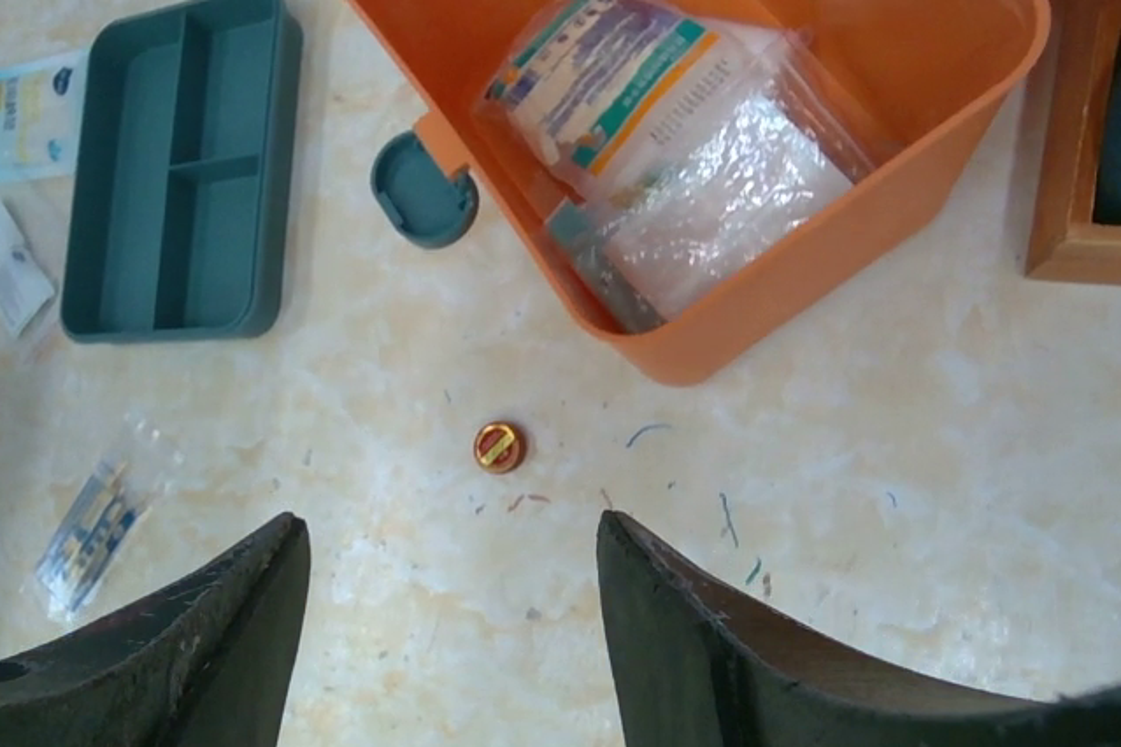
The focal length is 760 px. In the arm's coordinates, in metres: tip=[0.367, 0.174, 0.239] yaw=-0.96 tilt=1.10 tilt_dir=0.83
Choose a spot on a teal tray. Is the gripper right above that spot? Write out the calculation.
Teal tray: pixel (195, 65)
Where the gripper would land: (644, 554)
Gap right in the image ≈ -0.267 m
Gap up in the image ≈ 0.307 m
Image right, in the arm's axes = (cos(yaw), sin(yaw)) = (cos(-0.96), sin(-0.96)) = (0.574, -0.819)
Image up, in the arm's axes = (-sin(yaw), cos(yaw)) = (0.819, 0.574)
Move = gap right × image right + gap up × image up = -0.267 × (0.574, -0.819) + 0.307 × (0.819, 0.574) = (0.098, 0.395) m
New position = tip + move = (0.367, 0.174) + (0.098, 0.395) = (0.465, 0.569) m
Length of the move = √(0.098² + 0.395²) = 0.407 m
Lined up (within 0.02 m)? 0.407 ≥ 0.02, so no
